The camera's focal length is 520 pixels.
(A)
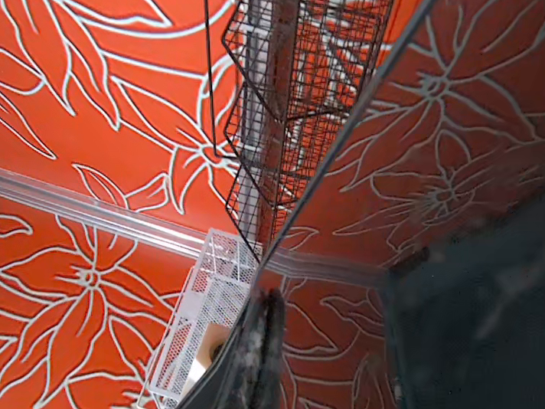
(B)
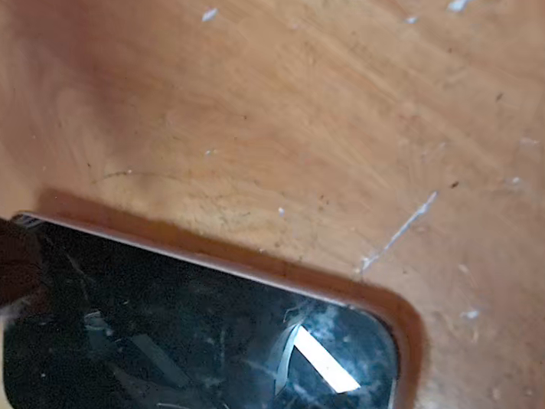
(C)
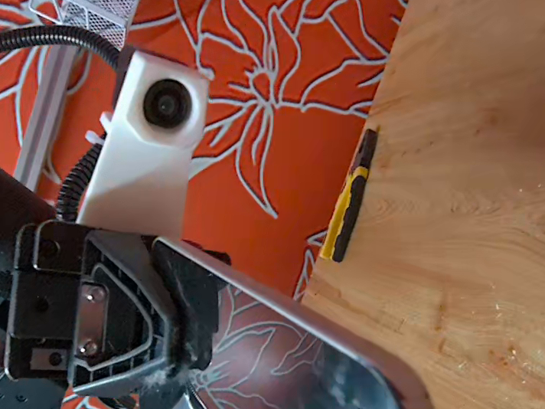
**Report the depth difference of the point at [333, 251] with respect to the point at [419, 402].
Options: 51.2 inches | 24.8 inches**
24.8 inches

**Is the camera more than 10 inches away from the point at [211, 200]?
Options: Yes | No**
Yes

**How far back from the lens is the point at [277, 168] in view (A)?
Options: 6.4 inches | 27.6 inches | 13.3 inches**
27.6 inches

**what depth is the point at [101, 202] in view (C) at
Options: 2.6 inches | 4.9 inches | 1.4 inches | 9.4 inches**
9.4 inches

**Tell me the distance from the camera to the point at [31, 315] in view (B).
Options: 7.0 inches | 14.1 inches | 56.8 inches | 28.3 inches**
7.0 inches

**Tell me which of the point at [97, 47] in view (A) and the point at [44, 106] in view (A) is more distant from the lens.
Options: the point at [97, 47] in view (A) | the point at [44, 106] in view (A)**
the point at [44, 106] in view (A)

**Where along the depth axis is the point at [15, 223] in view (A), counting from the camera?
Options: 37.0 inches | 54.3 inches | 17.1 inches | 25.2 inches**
37.0 inches

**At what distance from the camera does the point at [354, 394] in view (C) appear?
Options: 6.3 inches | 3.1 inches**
3.1 inches

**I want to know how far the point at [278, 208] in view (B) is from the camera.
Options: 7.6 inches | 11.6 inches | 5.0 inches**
5.0 inches

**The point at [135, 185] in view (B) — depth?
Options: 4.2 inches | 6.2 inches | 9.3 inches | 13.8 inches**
6.2 inches

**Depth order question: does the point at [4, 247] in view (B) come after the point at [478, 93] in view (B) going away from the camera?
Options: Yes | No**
Yes

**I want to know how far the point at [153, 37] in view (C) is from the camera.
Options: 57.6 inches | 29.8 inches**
29.8 inches

